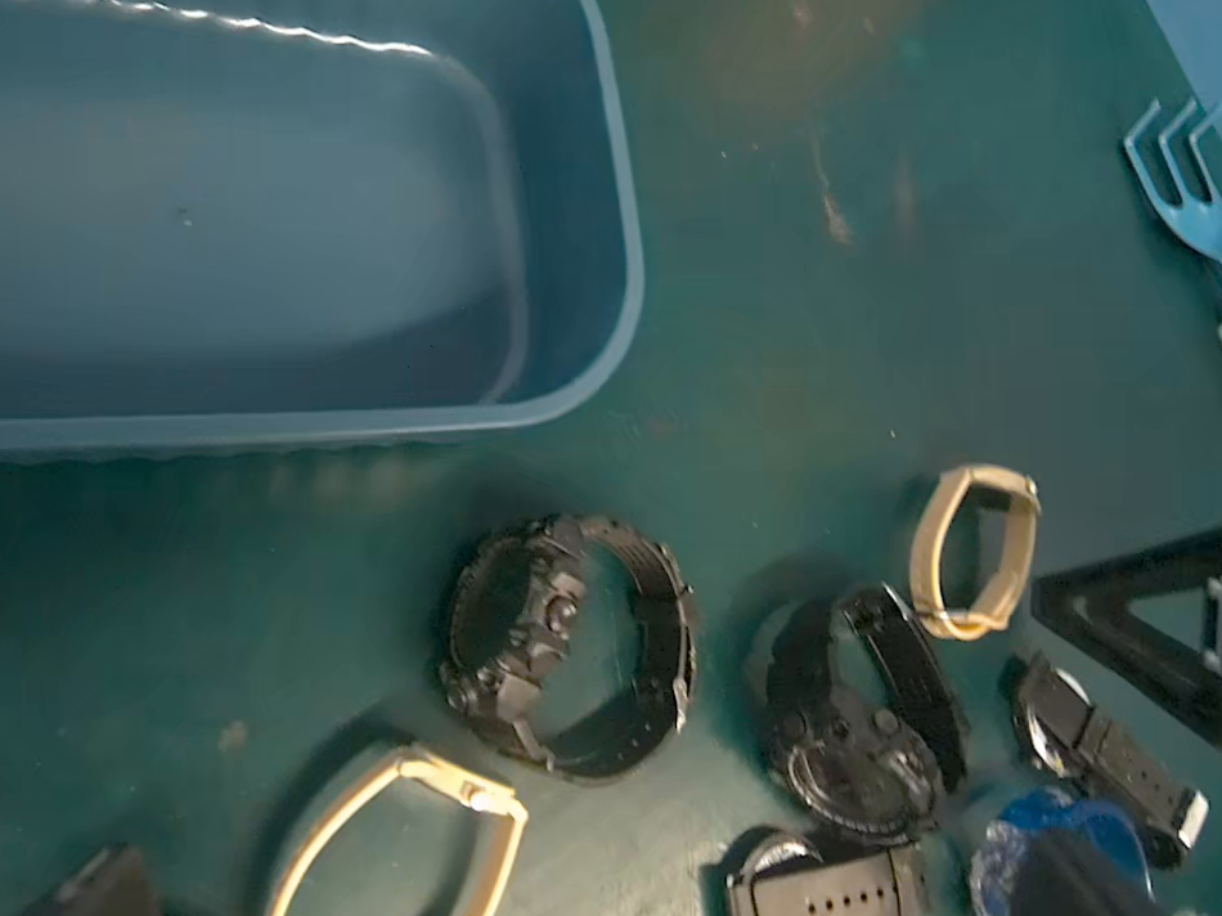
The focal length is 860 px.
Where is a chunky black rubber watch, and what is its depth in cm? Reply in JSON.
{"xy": [525, 582], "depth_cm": 23.7}
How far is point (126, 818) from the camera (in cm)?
21.8
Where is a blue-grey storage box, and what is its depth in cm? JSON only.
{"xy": [1, 111], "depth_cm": 24.6}
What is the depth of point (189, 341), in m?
0.25
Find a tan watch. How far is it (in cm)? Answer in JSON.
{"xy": [997, 485], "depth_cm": 35.5}
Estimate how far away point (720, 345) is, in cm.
33.5
